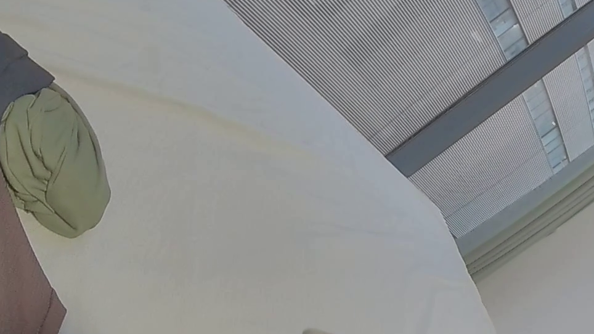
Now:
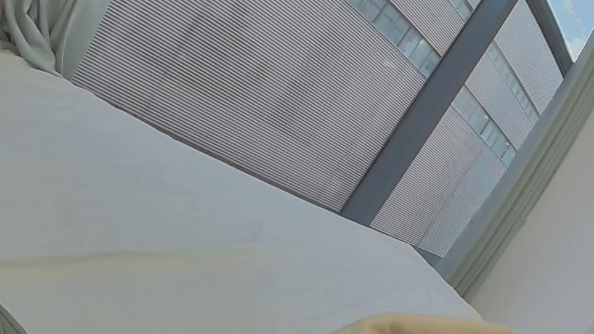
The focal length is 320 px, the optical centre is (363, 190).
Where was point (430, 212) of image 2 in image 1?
[467, 189]
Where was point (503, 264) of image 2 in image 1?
[517, 266]
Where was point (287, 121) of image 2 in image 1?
[362, 56]
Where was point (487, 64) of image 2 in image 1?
[572, 67]
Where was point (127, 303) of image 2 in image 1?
[179, 155]
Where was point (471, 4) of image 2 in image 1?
[576, 3]
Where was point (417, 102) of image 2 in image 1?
[491, 80]
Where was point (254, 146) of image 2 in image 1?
[324, 70]
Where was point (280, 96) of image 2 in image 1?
[363, 30]
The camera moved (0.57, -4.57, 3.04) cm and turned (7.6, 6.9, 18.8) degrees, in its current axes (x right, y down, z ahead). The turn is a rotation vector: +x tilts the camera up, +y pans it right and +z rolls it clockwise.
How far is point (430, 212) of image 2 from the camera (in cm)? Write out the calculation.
In image 1: (467, 189)
Lens distortion: small
Corrected for the turn = (467, 189) rotated by (-7.6, -6.9, -18.8) degrees = (428, 204)
Disparity in y = 204 - 212 = -8 px, too small to triangulate
Estimated depth ≈ 173.6 cm
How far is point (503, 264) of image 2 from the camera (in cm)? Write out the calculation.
In image 1: (517, 266)
Lens distortion: too large to triangulate
Estimated depth ≈ 199.3 cm
